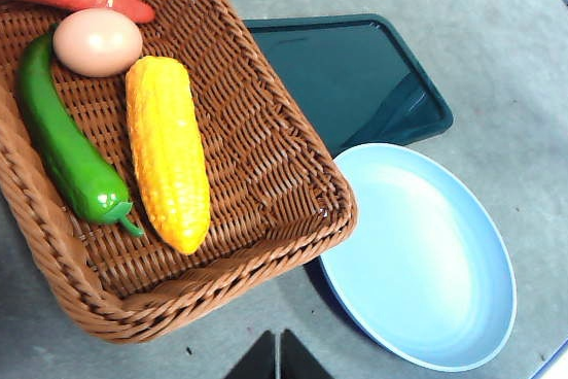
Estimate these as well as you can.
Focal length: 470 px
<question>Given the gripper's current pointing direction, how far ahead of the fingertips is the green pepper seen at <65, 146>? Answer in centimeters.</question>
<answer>Around 16.7 centimeters to go.</answer>
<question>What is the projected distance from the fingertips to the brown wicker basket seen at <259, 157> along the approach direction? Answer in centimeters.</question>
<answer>Still 23.9 centimeters.</answer>
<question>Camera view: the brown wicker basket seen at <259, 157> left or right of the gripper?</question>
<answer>That's left.</answer>
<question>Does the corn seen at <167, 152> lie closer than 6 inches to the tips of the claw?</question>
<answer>Nope.</answer>
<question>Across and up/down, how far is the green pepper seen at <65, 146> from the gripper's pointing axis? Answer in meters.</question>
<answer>You'd move 0.124 meters left and 0.021 meters up.</answer>
